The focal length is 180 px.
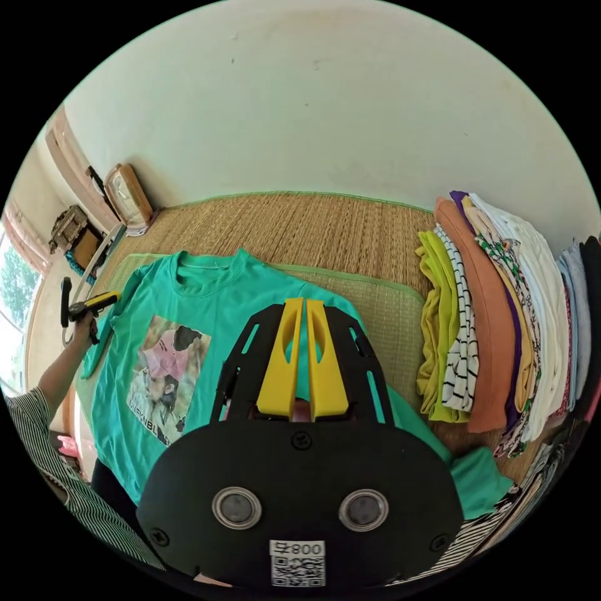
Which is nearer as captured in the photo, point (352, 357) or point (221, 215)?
point (352, 357)

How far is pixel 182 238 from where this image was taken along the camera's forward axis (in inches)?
17.20

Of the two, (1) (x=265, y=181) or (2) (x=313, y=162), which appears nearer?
(2) (x=313, y=162)

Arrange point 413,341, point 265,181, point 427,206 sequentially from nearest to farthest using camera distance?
point 413,341
point 427,206
point 265,181

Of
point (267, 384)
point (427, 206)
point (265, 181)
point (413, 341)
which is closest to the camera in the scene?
point (267, 384)

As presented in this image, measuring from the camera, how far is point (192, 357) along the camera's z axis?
0.898 feet

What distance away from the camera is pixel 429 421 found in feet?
0.571

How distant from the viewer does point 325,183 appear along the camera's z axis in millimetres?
370

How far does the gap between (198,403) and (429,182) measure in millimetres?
626

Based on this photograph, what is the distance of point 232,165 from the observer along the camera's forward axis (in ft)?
1.225

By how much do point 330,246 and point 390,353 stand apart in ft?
0.714

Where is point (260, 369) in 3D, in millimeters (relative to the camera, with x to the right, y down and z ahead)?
(-17, 28, 72)

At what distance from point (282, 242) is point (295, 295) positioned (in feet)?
0.435

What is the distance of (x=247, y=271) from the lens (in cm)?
31.3

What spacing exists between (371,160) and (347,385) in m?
0.422

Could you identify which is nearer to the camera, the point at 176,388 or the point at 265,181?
the point at 176,388

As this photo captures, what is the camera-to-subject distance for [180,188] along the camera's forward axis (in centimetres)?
47.1

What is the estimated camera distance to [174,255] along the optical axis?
0.373 meters

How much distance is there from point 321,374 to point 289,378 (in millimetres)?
14

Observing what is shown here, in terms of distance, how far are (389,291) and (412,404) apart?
175 mm

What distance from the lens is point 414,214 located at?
0.325 m

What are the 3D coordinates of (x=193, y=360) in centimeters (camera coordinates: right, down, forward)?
(-19.3, 10.0, 27.1)

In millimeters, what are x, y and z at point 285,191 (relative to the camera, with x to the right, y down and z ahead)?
(-40, -307, 420)
